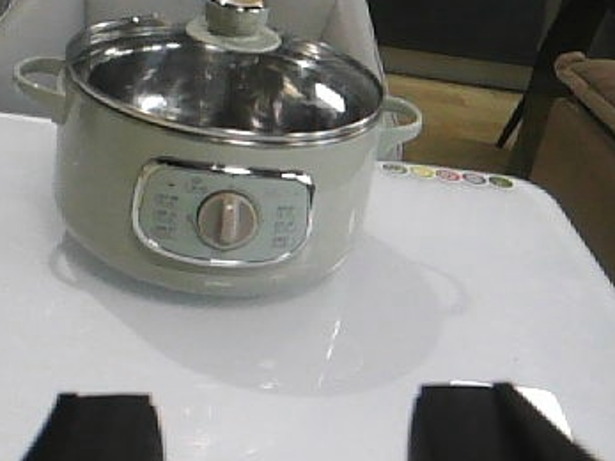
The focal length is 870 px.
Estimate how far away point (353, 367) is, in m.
0.595
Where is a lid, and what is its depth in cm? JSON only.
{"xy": [252, 85], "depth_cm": 60.4}
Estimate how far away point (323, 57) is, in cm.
67.0
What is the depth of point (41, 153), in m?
0.798
